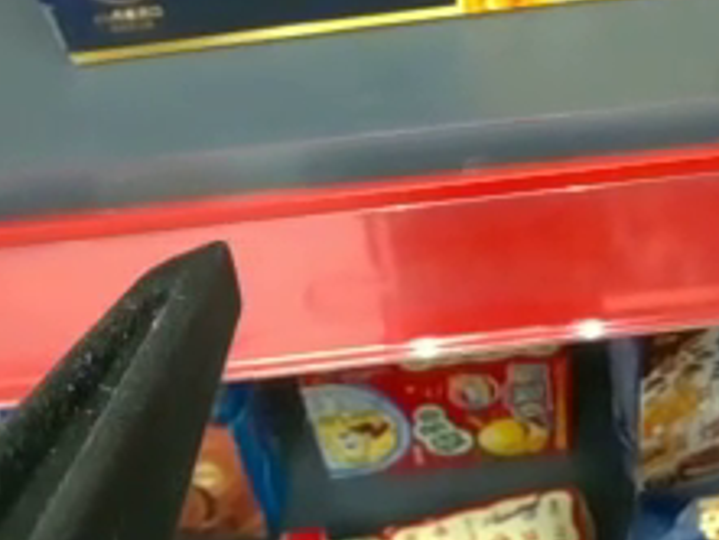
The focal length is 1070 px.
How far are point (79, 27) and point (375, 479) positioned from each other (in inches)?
16.25

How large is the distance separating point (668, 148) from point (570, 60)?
1.25 inches

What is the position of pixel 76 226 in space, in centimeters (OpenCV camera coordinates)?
(-5.6, -0.9, 23.3)

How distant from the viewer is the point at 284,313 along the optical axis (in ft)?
0.778

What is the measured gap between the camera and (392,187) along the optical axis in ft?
0.746

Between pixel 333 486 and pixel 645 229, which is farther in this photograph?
pixel 333 486

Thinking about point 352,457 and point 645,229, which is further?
point 352,457

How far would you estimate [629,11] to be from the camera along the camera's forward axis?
250 millimetres

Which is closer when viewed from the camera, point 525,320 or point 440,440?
point 525,320

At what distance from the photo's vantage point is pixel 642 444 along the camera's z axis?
563mm

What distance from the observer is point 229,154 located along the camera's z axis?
23.5 centimetres

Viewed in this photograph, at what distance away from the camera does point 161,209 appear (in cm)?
23.4

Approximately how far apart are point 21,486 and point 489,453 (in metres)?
0.541

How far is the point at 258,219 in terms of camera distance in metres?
0.230

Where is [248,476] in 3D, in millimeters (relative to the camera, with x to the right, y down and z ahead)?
(-58, 113, 590)

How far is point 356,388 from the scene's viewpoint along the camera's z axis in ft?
1.899

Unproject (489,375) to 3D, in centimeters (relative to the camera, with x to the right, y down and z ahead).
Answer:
(7.2, 5.8, 57.5)

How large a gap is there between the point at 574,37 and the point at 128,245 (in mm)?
109

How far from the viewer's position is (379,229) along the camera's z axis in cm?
22.9

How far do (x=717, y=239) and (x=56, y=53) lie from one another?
0.523ft

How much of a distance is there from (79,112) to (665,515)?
0.293m
